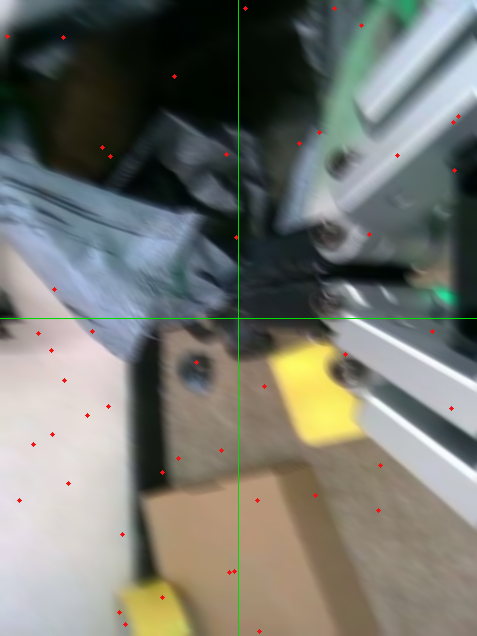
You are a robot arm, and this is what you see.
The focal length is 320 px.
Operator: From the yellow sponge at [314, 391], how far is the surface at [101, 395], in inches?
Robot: 9.5 inches
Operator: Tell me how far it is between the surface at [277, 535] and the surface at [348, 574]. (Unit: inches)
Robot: 2.8 inches
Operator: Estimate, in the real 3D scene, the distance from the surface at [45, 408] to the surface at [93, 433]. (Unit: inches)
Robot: 2.6 inches
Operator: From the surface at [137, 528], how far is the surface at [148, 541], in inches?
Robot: 0.9 inches
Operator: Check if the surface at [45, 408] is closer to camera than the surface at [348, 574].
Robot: no
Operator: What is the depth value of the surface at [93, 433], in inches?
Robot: 17.9 inches
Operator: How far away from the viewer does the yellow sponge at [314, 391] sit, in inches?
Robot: 14.9 inches
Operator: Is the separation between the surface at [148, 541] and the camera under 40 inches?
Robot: yes
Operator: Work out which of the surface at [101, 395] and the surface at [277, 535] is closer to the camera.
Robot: the surface at [277, 535]
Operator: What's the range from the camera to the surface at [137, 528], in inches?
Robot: 18.1 inches
